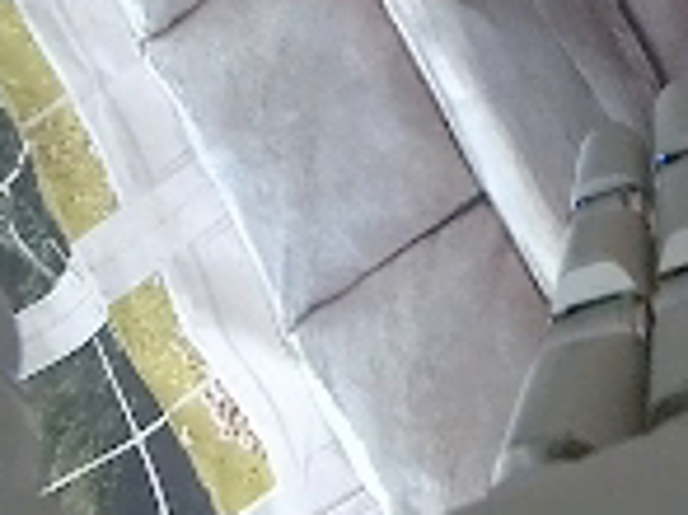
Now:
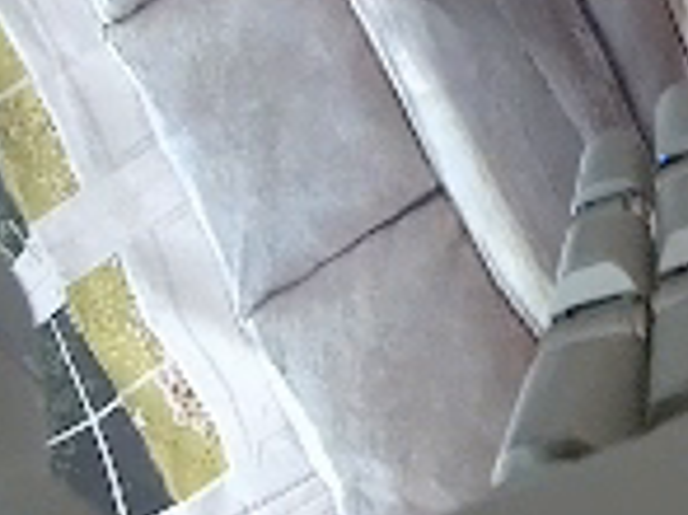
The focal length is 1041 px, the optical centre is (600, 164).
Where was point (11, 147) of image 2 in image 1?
[51, 166]
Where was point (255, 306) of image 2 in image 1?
[298, 320]
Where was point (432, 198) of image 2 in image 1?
[474, 206]
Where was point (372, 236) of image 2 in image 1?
[413, 246]
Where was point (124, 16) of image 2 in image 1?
[160, 30]
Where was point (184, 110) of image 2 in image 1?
[222, 124]
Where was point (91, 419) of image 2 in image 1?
[136, 437]
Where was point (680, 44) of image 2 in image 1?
out of view
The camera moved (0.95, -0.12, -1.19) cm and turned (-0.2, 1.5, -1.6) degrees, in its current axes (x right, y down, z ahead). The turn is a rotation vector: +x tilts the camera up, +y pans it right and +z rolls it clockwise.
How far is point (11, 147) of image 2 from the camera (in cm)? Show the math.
Match in image 1: (51, 166)
Lens distortion: small
With the camera's turn undone = (51, 166) rotated by (0.2, -1.5, 1.6) degrees = (16, 146)
Parallax in x = 16 − 11 = 5 px, too small to triangulate
Estimated depth ≈ 66.1 cm
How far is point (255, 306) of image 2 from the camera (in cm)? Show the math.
Match in image 1: (298, 320)
Lens distortion: small, but non-square pixels can throw off triangulation
Estimated depth ≈ 62.2 cm
